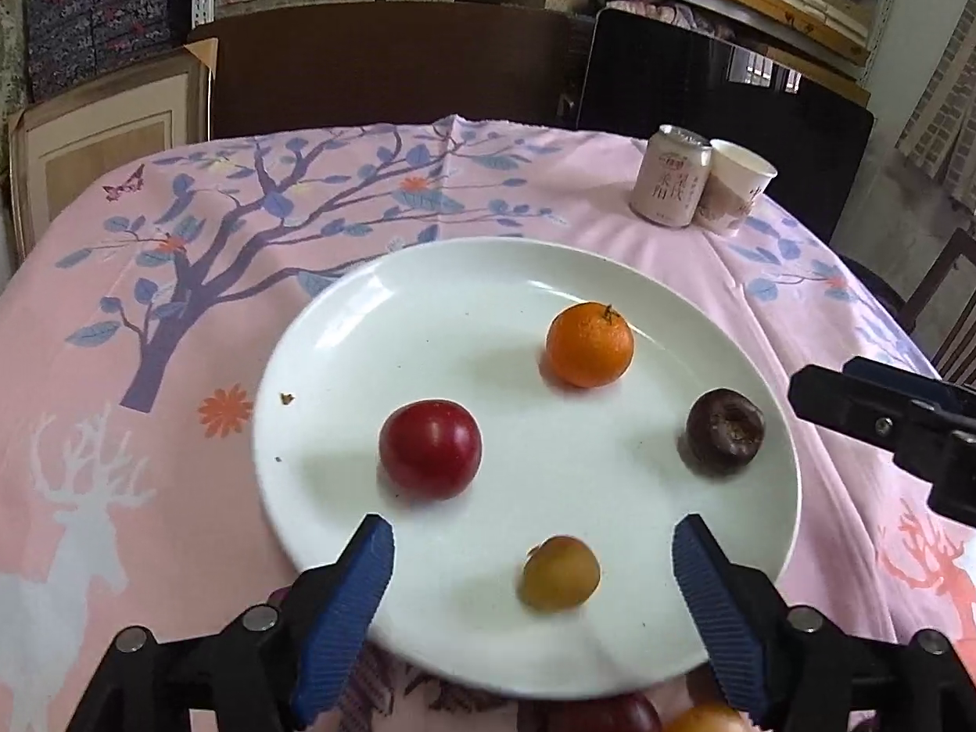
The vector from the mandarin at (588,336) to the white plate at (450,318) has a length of 8.5 cm.
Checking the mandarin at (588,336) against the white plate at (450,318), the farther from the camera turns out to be the white plate.
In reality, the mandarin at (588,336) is 4.5 cm wide.
